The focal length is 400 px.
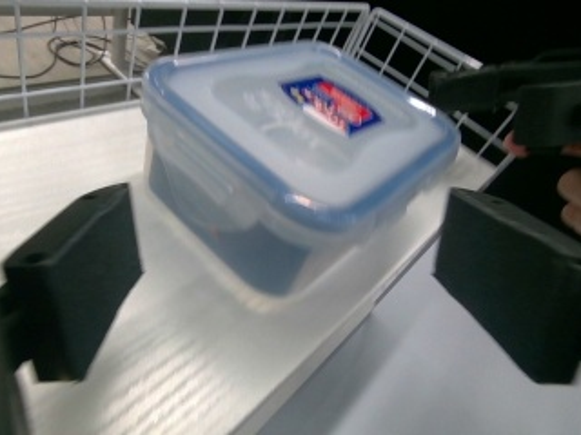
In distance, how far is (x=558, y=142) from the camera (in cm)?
16.7

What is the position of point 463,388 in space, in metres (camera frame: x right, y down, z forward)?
(0.175, 0.174, 0.411)

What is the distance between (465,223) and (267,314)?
81 millimetres

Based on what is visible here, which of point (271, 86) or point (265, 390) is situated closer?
point (265, 390)

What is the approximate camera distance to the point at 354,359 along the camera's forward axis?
1.263ft

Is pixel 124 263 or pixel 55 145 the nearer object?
pixel 124 263

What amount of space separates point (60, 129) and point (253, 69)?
0.100m

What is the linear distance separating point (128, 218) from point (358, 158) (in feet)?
0.295

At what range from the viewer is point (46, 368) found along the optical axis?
0.247ft

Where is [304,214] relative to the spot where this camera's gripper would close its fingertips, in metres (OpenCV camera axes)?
(0.002, -0.003, 0.012)

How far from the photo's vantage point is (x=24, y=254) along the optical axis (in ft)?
0.235

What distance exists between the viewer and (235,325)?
0.466 feet

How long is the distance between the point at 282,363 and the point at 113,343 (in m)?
0.057

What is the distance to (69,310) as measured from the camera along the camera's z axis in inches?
2.94

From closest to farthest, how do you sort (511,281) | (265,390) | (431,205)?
(511,281)
(265,390)
(431,205)

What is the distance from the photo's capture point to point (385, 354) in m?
0.404

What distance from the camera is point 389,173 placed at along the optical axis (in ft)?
0.502

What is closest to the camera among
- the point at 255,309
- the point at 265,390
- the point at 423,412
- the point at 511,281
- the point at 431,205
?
the point at 511,281

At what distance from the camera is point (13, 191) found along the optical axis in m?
0.154

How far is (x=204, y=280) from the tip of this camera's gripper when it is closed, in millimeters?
57

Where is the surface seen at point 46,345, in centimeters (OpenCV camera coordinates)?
(-4.8, 2.5, 7.4)

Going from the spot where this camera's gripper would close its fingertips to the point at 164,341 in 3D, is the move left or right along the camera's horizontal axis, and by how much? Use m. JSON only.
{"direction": "left", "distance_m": 0.044}

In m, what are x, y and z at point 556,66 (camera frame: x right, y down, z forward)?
(0.144, -0.082, 0.224)

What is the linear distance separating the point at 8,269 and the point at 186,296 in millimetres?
80

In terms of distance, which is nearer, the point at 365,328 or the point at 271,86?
the point at 271,86

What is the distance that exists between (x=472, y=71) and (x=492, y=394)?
13.48 inches

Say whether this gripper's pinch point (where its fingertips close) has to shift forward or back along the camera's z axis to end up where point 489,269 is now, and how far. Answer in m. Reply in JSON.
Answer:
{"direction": "back", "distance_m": 0.020}
